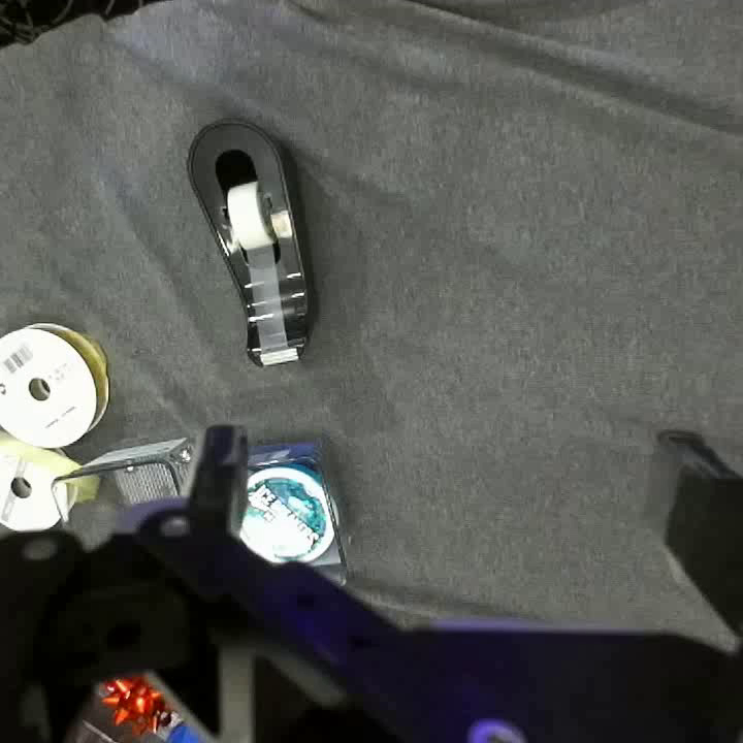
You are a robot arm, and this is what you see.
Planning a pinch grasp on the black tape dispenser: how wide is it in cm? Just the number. 5.7
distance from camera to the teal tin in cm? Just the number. 55.5
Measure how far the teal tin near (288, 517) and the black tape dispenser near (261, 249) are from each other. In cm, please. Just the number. 19.5
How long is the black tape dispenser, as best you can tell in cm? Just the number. 17.0
